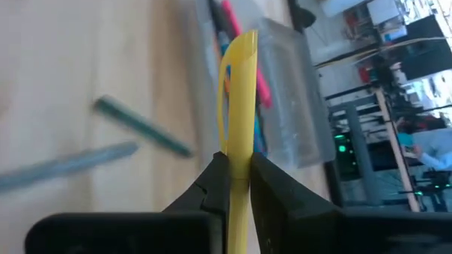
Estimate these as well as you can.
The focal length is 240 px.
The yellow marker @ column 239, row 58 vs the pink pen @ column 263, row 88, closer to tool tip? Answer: The yellow marker
